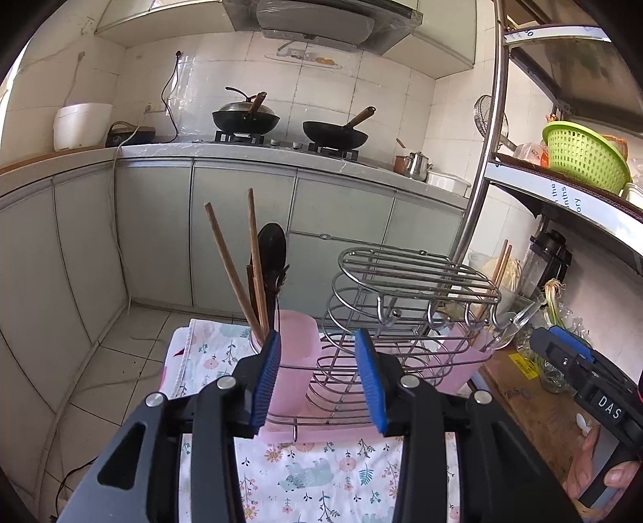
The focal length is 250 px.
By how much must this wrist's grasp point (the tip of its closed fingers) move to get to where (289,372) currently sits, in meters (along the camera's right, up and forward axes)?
(-0.023, -0.042, 0.052)

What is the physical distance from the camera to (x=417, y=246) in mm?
1052

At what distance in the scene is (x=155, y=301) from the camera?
1.012 m

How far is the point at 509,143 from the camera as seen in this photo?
41.1cm

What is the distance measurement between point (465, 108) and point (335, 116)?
744 mm

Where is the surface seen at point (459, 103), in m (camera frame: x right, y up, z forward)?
(0.771, 0.940, 0.959)

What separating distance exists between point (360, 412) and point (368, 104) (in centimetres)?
153.0

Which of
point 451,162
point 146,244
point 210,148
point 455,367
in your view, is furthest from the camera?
point 451,162

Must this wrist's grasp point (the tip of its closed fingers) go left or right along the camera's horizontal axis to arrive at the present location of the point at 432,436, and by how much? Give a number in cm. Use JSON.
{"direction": "right", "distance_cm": 3.1}

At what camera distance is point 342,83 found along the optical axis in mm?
1134

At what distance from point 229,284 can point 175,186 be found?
0.472 meters

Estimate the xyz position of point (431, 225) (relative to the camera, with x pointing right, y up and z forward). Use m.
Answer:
(0.499, 0.214, 1.012)

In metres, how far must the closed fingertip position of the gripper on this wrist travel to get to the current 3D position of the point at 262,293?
0.082

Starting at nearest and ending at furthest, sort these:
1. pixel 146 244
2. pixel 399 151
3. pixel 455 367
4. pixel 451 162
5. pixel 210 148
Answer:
pixel 455 367 → pixel 210 148 → pixel 146 244 → pixel 451 162 → pixel 399 151

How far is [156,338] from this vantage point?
88.8cm

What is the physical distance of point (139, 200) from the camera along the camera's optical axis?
0.779m

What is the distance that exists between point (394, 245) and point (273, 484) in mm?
982

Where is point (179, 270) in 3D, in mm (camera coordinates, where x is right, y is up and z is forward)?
(-608, 17, 953)

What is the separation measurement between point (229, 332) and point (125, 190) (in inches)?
34.24

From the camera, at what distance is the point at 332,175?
2.830ft

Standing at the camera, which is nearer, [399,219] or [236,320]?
[399,219]

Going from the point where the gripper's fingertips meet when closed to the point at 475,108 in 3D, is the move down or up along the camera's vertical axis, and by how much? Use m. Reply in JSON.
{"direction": "up", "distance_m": 0.445}

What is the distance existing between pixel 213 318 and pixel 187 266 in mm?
281

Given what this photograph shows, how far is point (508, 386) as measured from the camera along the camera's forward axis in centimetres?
34.7

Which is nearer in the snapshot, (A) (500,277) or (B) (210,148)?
(A) (500,277)

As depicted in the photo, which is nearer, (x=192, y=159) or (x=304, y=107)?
(x=192, y=159)

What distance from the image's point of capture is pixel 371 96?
118.6 centimetres
